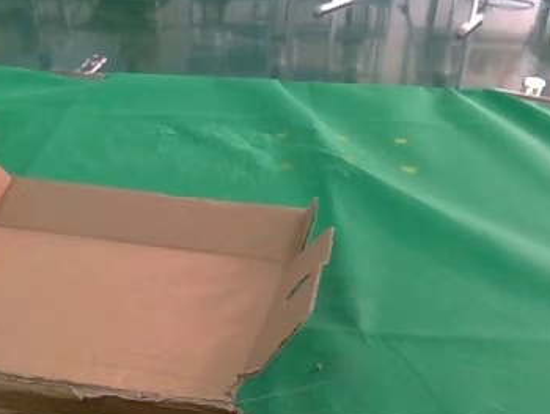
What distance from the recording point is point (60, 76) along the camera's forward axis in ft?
2.37

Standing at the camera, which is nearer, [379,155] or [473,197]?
[473,197]

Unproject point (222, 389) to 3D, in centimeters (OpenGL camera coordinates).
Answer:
(-2.3, -8.0, -26.6)

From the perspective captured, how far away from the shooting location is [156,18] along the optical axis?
3.72m

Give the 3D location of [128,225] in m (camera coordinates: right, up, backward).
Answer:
(-0.106, -0.014, -0.438)

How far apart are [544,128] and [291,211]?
32.9 cm

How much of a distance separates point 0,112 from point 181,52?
2.72 meters

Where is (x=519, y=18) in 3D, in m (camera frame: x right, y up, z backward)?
(1.435, 1.111, -3.745)

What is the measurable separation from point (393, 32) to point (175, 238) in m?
3.32

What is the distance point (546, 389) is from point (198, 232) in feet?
0.77

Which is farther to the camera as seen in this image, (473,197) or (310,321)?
(473,197)

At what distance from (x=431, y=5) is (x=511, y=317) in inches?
153.37

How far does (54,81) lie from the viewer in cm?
70.6

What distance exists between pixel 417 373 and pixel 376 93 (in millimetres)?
432

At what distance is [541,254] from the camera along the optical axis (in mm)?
434

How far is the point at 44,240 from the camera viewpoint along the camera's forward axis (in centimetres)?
42.4

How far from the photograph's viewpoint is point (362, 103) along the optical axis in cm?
67.8

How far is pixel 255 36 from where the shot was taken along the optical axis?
11.269 feet

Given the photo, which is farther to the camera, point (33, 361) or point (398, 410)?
point (398, 410)

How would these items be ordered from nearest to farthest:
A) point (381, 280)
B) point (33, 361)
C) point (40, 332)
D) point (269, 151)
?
point (33, 361) → point (40, 332) → point (381, 280) → point (269, 151)

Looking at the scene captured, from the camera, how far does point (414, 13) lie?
12.538 ft

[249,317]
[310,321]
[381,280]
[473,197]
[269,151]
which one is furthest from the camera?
[269,151]

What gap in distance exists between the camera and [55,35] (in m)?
3.44
